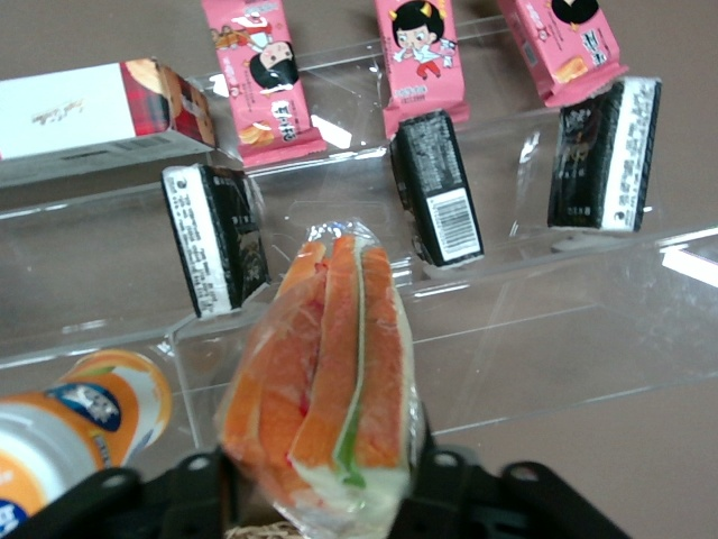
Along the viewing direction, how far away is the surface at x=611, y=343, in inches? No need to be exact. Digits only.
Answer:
9
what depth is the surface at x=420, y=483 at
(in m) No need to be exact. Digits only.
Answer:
0.10
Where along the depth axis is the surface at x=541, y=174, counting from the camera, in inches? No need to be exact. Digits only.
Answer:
14
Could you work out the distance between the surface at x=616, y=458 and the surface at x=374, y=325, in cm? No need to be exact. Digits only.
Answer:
37
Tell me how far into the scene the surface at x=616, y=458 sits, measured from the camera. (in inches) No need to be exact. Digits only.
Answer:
15
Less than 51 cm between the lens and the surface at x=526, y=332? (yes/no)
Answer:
Yes
